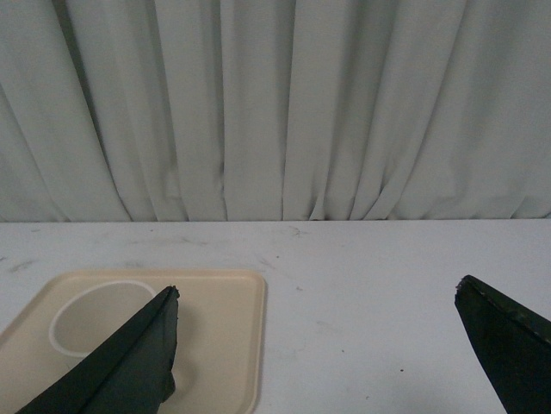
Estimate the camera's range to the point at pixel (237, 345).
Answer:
39.8 centimetres.
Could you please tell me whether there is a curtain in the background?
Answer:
Yes, there is a curtain in the background.
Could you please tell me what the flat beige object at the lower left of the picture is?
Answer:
It is a beige tray with rounded corners.
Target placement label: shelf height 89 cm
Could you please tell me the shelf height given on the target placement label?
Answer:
89 cm
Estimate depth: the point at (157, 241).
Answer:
59.4 centimetres.
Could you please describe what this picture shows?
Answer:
A white cup-like object rests on a beige tray on a white table in front of pale curtains, with dark gripper fingers at the lower edges.
